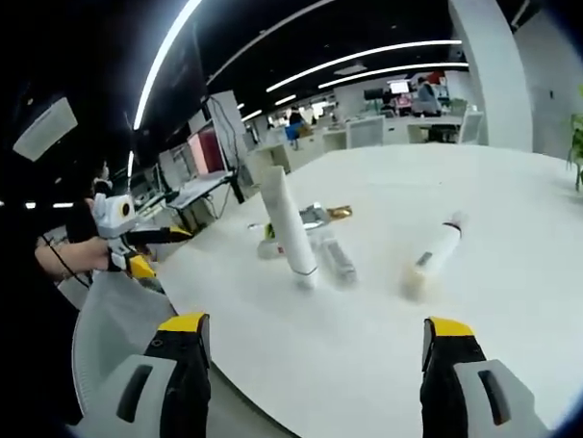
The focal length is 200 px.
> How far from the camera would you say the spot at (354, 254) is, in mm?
334mm
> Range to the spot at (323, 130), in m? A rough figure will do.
2.84m
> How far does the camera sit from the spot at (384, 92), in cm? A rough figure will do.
414cm
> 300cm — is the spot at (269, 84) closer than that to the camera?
no
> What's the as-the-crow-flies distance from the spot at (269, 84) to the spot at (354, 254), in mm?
6161mm
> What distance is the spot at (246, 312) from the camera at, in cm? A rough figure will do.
29cm
